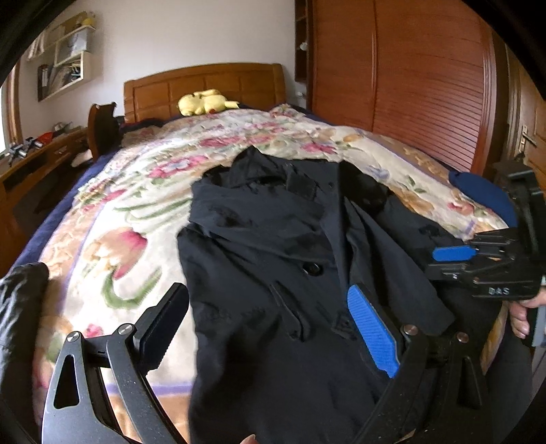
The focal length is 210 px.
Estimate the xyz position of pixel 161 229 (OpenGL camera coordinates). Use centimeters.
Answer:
(-19.1, 0.0, -34.7)

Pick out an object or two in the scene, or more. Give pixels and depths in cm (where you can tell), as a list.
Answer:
- yellow plush toy (205, 102): 133.0 cm
- button (312, 268): 26.2 cm
- floral blanket (137, 205): 42.5 cm
- wooden wardrobe (410, 85): 65.8 cm
- blue cloth (478, 191)
- large black coat (273, 246): 27.8 cm

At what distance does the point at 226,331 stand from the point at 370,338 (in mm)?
134

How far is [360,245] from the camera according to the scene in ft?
0.81

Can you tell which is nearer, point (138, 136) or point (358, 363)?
point (358, 363)

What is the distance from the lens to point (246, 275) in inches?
9.74

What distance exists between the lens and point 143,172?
0.62 meters

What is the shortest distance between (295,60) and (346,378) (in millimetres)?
2284

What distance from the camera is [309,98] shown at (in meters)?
1.49

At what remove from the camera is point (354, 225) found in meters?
0.27

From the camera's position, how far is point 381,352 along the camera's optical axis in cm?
6.6

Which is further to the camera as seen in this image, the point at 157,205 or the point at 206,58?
the point at 206,58

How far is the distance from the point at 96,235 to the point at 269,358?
413 mm

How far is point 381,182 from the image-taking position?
517mm

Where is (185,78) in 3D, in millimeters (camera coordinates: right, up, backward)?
(-678, 1251, -1312)

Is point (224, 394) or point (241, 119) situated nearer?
point (224, 394)

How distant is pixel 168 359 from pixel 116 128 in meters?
1.61

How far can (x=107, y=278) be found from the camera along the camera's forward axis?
0.25 m
